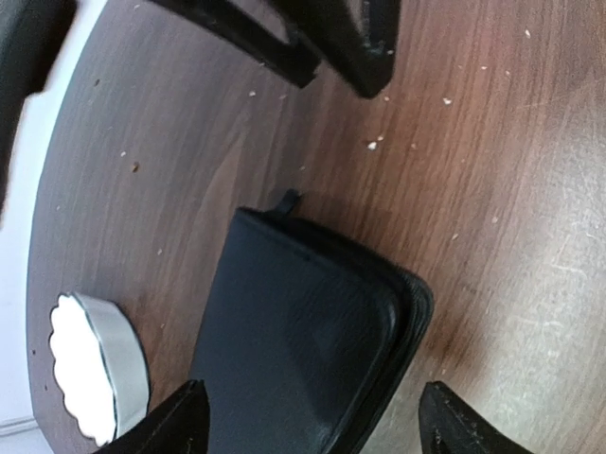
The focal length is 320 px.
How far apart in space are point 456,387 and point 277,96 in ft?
0.61

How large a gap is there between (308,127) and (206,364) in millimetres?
141

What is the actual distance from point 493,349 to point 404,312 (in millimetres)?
55

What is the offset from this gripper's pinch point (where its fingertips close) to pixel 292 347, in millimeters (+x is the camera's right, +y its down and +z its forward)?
(-9, -8, 31)

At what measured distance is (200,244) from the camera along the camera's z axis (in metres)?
0.20

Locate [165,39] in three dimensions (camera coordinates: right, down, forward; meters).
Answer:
(-0.141, -0.191, 0.247)

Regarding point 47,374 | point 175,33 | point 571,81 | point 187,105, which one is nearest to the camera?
point 571,81

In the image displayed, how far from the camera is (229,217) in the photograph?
0.624 feet

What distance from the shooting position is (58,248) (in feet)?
1.06

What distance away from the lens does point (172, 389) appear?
0.21 meters

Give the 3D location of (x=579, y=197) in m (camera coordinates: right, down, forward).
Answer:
(0.121, -0.018, 0.108)

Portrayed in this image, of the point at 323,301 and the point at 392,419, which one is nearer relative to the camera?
the point at 323,301

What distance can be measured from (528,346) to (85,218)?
38.7cm

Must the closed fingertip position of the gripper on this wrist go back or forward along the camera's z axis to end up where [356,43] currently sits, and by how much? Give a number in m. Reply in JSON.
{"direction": "back", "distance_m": 0.017}

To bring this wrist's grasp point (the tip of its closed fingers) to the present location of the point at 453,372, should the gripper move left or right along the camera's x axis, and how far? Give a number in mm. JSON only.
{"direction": "right", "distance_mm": 65}

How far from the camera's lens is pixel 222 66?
0.674ft

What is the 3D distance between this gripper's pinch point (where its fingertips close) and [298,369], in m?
0.03

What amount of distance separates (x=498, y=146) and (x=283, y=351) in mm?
133

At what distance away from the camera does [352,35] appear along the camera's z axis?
0.07 m

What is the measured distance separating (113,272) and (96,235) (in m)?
0.05

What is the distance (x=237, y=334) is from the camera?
14.4 cm

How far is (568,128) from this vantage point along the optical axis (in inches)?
4.34

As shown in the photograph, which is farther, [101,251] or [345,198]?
[101,251]

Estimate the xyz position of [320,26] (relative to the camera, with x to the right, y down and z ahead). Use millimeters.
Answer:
(2, -51, 66)

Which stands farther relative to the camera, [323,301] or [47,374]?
[47,374]

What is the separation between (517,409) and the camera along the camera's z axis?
113 millimetres

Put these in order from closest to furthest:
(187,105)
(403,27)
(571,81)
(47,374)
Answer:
1. (571,81)
2. (403,27)
3. (187,105)
4. (47,374)
